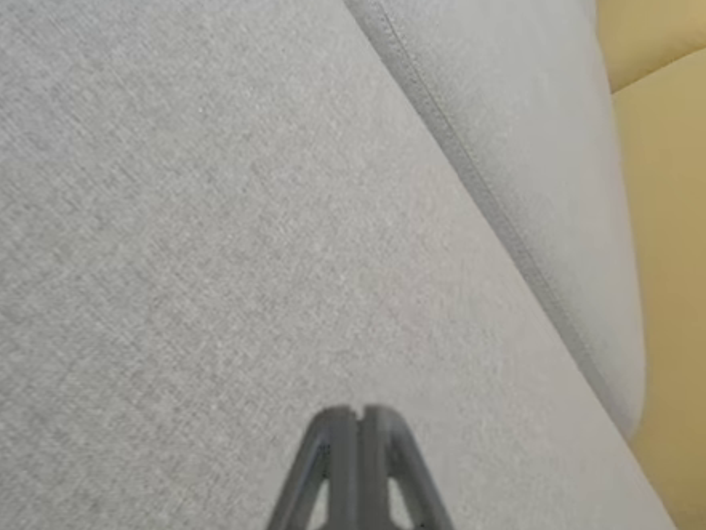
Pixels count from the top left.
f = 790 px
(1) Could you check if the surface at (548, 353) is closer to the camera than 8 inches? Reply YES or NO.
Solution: NO
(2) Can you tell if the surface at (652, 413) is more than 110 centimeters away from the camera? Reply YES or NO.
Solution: NO
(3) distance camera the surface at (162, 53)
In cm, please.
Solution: 24.5 centimeters
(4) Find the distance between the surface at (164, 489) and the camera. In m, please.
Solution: 0.176 meters
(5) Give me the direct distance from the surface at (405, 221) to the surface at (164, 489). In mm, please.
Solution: 192 millimeters
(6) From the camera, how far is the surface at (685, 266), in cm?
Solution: 105.2 centimeters
